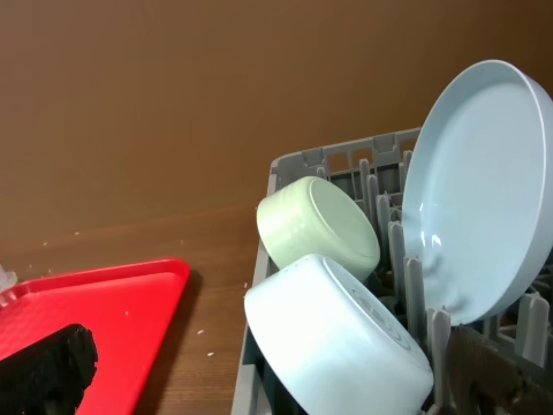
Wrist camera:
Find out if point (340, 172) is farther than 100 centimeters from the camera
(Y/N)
N
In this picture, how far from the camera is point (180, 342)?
37.4 centimeters
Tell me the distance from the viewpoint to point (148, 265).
50.0 centimeters
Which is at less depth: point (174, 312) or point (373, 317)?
Point (373, 317)
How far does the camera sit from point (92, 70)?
57.0 centimeters
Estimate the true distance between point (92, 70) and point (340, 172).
41.1 centimeters
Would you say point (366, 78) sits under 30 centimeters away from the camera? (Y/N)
N
